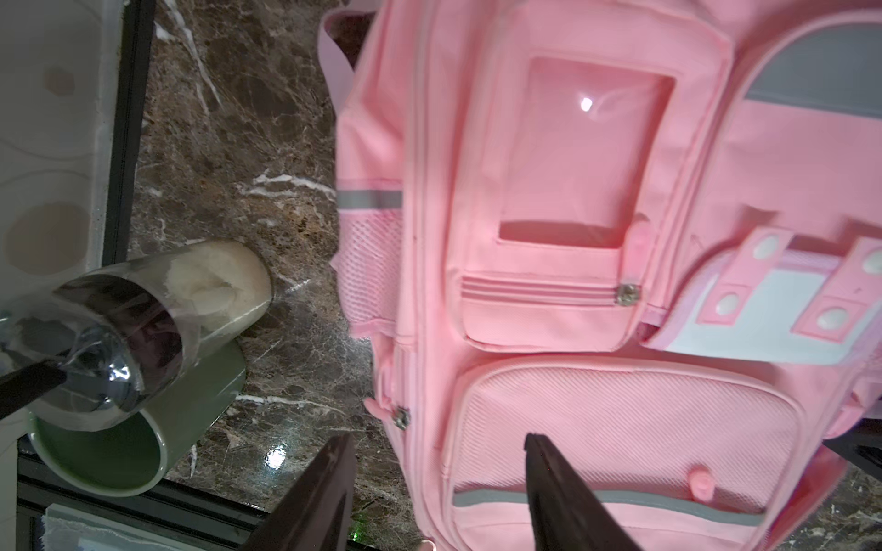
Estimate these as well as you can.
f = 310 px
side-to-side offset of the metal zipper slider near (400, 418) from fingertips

Left: 2.2 centimetres.

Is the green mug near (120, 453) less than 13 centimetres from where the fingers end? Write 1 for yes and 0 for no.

0

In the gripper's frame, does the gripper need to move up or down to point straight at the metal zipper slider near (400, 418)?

Down.

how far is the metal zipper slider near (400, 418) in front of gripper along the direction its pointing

6.4 centimetres.

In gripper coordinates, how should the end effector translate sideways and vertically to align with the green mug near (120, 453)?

Left: 20.8 centimetres; down: 10.0 centimetres.

